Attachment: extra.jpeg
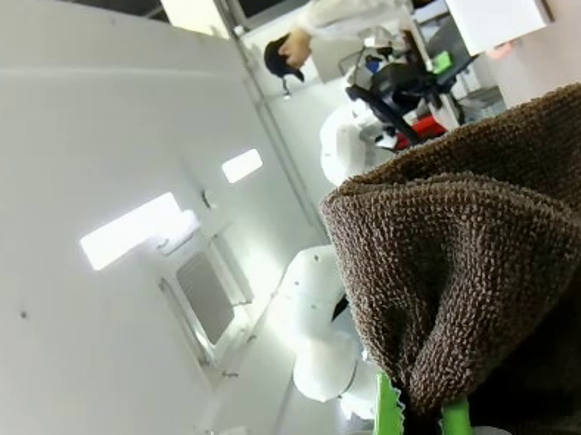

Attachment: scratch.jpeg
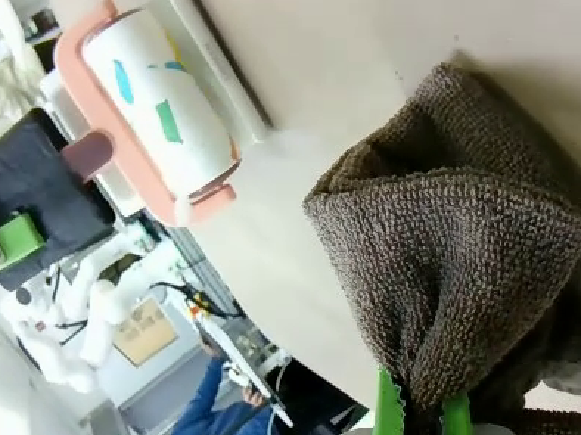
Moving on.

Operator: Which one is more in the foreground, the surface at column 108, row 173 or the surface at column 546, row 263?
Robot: The surface at column 546, row 263.
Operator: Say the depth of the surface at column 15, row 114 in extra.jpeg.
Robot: 2.25 meters.
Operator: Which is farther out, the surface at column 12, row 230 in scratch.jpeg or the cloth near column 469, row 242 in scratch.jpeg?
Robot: The surface at column 12, row 230 in scratch.jpeg.
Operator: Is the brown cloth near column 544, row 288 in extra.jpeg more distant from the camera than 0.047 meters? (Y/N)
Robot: Y.
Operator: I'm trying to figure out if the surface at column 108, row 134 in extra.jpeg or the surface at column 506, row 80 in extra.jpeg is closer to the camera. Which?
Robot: The surface at column 506, row 80 in extra.jpeg.
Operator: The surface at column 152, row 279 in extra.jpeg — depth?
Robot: 2.79 meters.
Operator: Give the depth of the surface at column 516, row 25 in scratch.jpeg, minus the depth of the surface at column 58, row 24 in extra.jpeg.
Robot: -2.67 meters.
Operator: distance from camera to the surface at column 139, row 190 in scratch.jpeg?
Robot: 0.30 meters.
